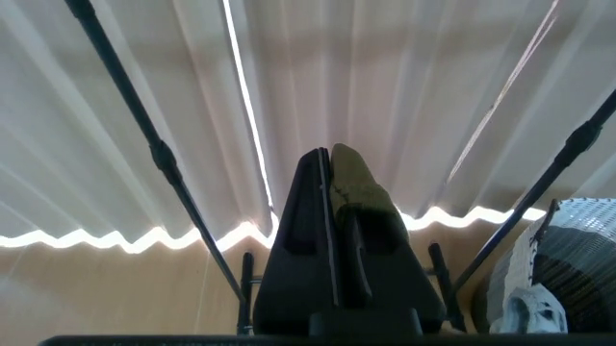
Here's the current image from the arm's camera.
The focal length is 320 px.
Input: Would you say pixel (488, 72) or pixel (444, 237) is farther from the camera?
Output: That would be pixel (444, 237).
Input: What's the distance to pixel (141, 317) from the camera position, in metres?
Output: I'd say 1.104 m.
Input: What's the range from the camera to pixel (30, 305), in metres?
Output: Estimated at 1.147 m.
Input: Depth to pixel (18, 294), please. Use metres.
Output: Close to 1.173 m.
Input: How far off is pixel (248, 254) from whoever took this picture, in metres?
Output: Depth: 1.206 m.
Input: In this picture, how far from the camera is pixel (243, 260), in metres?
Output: Roughly 1.187 m.
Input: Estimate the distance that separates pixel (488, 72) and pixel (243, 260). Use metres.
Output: Looks like 0.994 m.
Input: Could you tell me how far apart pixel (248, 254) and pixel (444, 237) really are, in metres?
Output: roughly 0.780 m
